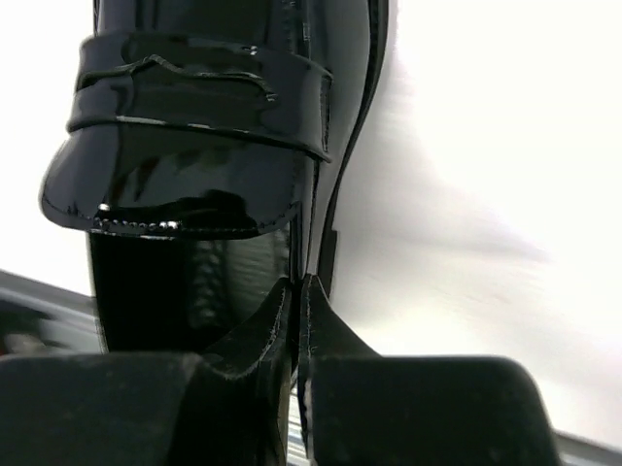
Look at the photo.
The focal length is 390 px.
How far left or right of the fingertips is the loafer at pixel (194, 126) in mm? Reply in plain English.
Compared with the fingertips, the loafer at pixel (194, 126) sits off to the side by 24 mm to the left.
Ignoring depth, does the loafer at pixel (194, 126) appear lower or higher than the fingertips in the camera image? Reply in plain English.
The loafer at pixel (194, 126) is higher in the camera image.
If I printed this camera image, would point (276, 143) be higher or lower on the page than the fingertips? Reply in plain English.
In the camera image, point (276, 143) appears higher than the fingertips.
